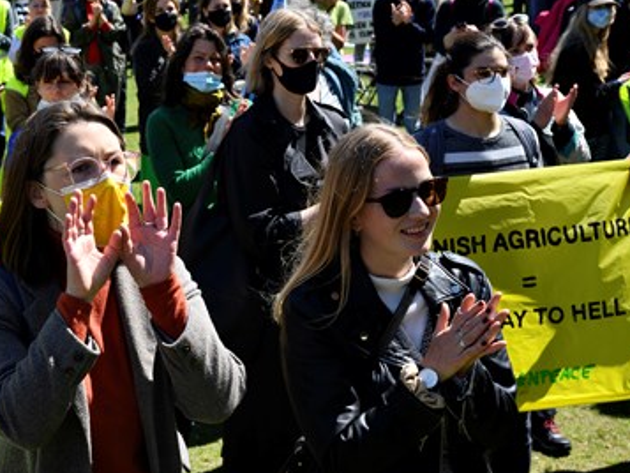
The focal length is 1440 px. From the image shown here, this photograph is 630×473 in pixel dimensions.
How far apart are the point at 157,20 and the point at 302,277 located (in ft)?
25.5

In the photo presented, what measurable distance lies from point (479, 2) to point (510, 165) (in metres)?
7.80

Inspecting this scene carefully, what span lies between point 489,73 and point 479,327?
3.18 meters

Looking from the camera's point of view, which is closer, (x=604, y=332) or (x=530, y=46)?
(x=604, y=332)

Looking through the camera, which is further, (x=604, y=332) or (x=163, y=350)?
(x=604, y=332)

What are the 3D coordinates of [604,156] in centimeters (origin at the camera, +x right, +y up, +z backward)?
(191, 54, -1014)

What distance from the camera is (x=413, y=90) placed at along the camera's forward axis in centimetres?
1547

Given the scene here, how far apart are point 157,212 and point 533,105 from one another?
5.47 m

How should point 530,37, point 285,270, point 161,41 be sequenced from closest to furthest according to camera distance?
point 285,270
point 530,37
point 161,41

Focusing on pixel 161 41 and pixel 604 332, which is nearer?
pixel 604 332

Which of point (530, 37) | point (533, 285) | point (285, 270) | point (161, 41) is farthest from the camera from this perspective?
point (161, 41)

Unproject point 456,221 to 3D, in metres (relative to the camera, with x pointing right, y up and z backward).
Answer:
(0.60, 0.06, -6.40)

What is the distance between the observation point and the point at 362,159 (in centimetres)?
380

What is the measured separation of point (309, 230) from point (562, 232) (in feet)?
9.28

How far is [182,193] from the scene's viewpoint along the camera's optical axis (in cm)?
641

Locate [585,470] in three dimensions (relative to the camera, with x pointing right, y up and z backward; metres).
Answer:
(1.33, -1.17, -7.55)

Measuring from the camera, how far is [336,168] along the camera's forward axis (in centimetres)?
387

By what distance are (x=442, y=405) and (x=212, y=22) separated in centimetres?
801

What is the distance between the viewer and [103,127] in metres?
3.63

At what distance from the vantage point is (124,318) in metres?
3.53

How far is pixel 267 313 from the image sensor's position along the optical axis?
19.1ft

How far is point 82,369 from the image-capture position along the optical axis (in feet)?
10.5

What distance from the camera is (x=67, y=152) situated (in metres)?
3.53
